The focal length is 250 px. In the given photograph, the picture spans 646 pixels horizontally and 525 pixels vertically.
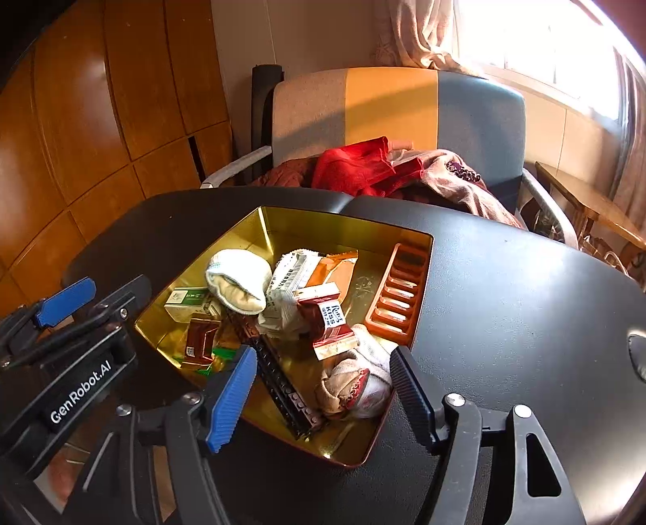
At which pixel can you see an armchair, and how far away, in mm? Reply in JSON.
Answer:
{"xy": [396, 113], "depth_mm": 770}

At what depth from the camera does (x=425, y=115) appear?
727mm

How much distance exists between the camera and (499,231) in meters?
0.383

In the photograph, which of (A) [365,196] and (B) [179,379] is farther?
(A) [365,196]

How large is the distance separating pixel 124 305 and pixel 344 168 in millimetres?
721

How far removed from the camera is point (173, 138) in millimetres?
971

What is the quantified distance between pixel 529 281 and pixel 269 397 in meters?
0.396

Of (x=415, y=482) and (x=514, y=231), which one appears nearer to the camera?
(x=415, y=482)

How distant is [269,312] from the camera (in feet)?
0.749

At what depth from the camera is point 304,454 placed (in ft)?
0.582

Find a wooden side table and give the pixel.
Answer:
[594, 201]

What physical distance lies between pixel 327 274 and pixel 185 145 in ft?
4.455

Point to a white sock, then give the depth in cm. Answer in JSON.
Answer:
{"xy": [238, 278], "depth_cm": 20.7}

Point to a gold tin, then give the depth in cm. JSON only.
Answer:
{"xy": [347, 225], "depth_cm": 34.1}

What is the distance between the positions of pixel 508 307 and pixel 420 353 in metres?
0.154

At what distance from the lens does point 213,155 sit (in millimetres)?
1282

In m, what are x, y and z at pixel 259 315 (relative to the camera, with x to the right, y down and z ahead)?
(-0.059, 0.030, 0.227)

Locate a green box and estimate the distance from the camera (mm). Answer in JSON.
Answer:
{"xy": [186, 297], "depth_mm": 243}

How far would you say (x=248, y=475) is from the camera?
16.3 centimetres

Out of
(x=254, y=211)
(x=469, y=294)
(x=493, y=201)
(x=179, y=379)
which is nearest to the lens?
(x=179, y=379)

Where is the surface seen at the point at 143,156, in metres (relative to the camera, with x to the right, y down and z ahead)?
(-0.863, -0.613, 0.847)

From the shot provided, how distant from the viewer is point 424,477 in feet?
0.481

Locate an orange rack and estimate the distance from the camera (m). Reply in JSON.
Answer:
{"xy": [398, 299], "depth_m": 0.266}
